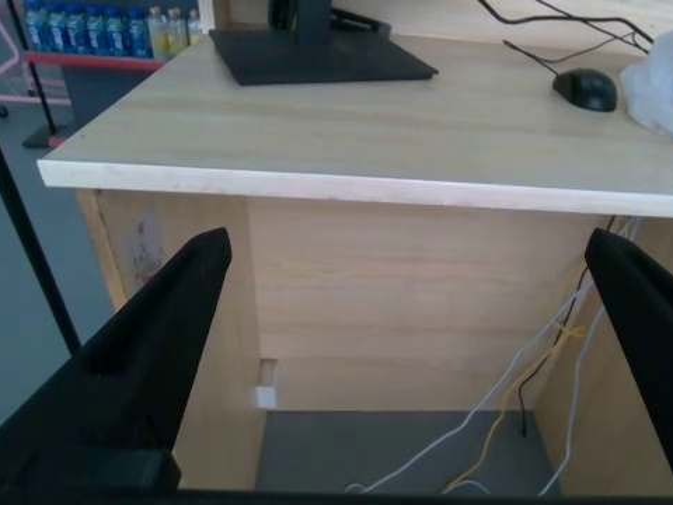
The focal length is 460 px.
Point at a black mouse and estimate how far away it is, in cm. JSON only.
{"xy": [585, 86], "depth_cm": 49.2}
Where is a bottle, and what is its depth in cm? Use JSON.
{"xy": [115, 28], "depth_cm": 153.9}
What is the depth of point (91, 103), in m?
1.702
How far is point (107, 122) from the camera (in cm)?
34.0
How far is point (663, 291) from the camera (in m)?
0.105
